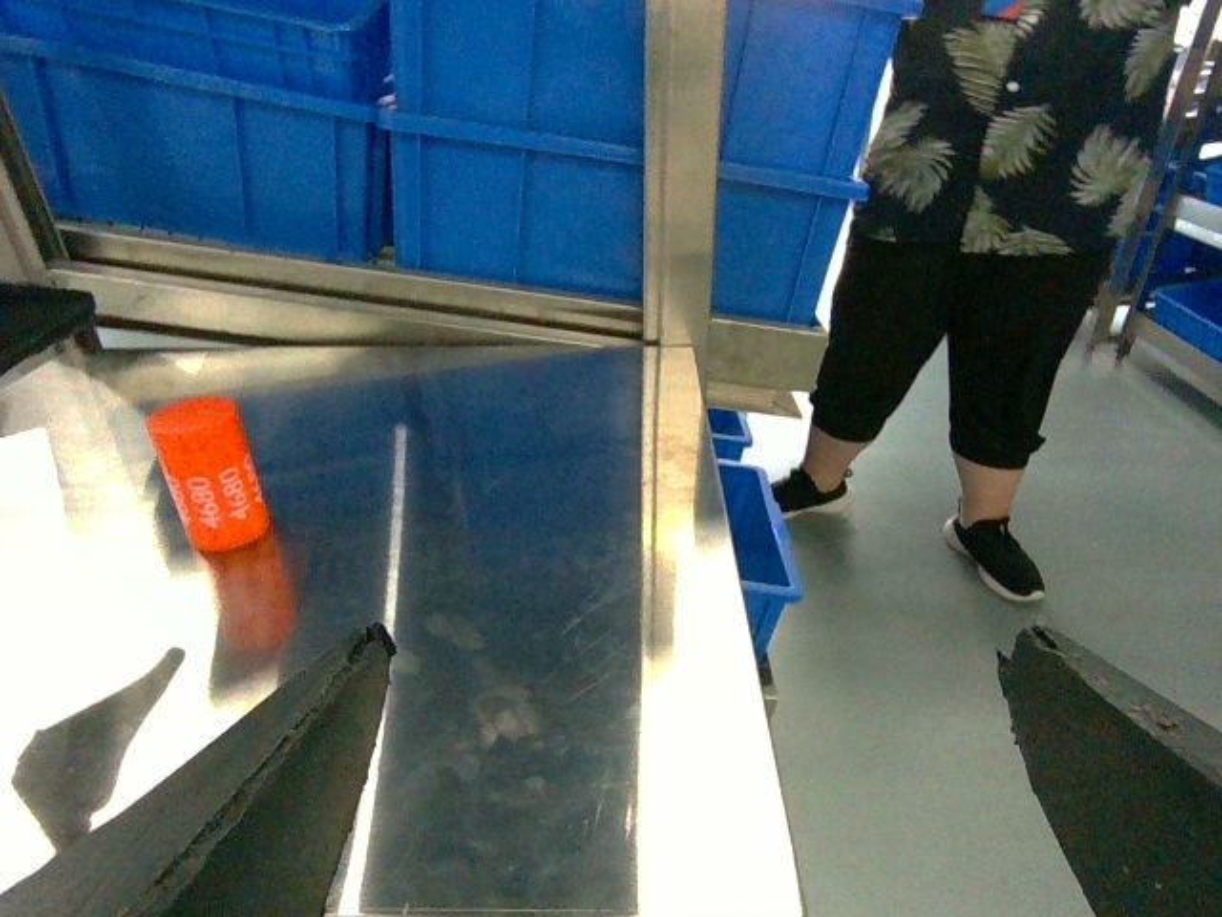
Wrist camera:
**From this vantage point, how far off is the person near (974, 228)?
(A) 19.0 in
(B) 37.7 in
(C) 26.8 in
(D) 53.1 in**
(D) 53.1 in

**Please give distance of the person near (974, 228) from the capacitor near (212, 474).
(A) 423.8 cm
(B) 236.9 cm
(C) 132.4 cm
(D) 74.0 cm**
(C) 132.4 cm

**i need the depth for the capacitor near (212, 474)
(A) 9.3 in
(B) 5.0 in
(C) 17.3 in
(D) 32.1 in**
(C) 17.3 in

